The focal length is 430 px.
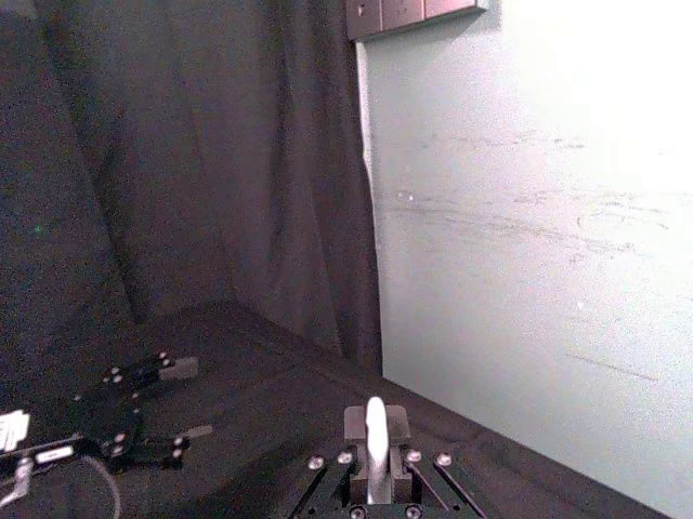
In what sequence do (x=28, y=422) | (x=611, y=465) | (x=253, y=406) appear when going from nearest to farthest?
(x=28, y=422) < (x=253, y=406) < (x=611, y=465)

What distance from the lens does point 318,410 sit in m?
0.514

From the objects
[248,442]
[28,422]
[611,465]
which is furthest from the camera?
[611,465]

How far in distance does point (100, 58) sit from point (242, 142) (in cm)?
25.2

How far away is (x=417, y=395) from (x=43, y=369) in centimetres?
58.2

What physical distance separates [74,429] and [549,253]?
64.9cm

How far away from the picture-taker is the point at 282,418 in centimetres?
50.4

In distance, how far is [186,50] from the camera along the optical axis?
710 mm

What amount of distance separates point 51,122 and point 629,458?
1.032m

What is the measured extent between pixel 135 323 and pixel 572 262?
0.764 meters

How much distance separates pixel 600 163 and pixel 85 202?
78.6 cm

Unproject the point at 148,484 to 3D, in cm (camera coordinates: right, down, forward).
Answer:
(-19.8, 22.7, 42.5)

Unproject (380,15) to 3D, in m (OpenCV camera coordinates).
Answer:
(0.060, -0.422, 0.730)

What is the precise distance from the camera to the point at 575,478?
384 millimetres

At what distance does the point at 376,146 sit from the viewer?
866 mm

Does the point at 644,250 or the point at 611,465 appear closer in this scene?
the point at 644,250

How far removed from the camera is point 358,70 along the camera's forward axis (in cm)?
82.5

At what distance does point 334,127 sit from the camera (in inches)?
32.97

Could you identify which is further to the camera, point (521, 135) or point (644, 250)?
point (521, 135)

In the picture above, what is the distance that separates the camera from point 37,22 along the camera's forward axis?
1.963 ft

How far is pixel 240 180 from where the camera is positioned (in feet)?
2.697

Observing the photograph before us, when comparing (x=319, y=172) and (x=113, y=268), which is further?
(x=319, y=172)

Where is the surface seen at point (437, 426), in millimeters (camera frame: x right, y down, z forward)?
(101, 184, 468)
